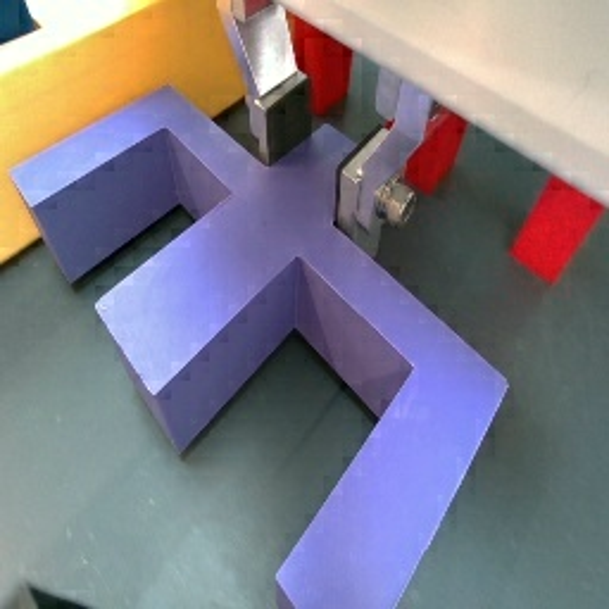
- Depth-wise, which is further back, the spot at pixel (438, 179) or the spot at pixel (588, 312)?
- the spot at pixel (438, 179)
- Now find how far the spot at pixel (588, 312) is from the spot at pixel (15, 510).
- 209 millimeters
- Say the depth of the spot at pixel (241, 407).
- 124 millimeters
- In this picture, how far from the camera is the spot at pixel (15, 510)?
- 106 millimeters
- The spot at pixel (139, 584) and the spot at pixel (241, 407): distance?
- 46 millimeters
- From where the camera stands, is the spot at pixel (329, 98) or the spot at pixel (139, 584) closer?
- the spot at pixel (139, 584)
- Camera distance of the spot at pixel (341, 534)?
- 78 millimeters
